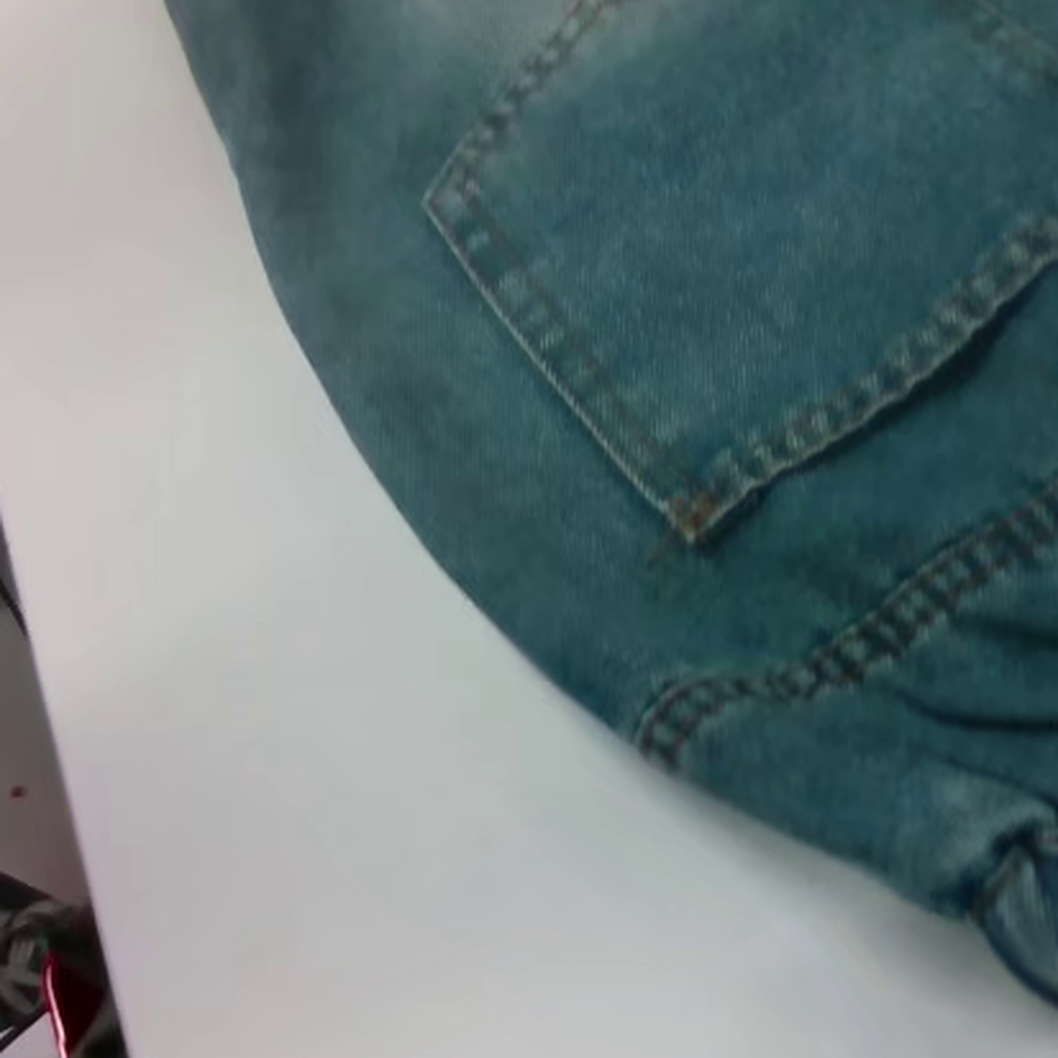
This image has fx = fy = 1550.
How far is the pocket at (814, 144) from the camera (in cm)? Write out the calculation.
Actual size ~ 12.7 cm
Opposite edges: (525, 349), (1000, 14)
Size in the image = sqrt((1000 - 525)**2 + (349 - 14)**2) = 581 px
Distance = focal length * actual size / size in the image = 1550 * 12.7 / 581 = 33.9 cm
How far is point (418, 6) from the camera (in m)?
0.395
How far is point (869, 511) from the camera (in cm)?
27.8
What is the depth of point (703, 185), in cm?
33.4
